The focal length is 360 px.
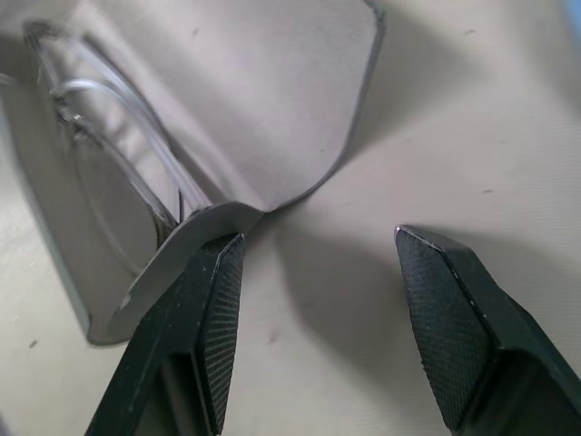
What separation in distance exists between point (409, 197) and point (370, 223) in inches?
0.51

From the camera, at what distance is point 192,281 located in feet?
0.230

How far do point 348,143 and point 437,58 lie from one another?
0.035 meters

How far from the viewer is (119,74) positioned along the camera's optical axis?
144 mm

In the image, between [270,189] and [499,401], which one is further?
[270,189]

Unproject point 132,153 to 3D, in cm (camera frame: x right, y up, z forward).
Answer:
(-5.8, 2.4, 13.5)

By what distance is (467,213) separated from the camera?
93 millimetres

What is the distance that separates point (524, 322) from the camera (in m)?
0.062

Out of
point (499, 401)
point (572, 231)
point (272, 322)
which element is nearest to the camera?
point (499, 401)

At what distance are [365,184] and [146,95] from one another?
9.4cm

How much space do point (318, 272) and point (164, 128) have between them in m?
0.080

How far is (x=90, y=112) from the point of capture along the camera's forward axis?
0.144 metres

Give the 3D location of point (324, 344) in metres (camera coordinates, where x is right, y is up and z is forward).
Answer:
(0.011, -0.035, 0.099)

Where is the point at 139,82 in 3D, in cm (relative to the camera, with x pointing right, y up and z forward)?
(-5.9, 5.4, 14.2)

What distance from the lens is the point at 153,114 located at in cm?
13.7

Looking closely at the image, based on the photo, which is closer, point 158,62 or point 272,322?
point 272,322

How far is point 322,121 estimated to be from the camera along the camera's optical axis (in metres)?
0.108

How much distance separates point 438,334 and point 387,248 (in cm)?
2.9

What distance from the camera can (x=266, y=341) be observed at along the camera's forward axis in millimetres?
104

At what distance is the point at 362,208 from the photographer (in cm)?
10.3

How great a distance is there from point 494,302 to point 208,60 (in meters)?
0.118

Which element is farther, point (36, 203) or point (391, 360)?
point (36, 203)

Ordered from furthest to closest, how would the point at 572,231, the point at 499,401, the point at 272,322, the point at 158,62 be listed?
the point at 158,62 → the point at 272,322 → the point at 572,231 → the point at 499,401
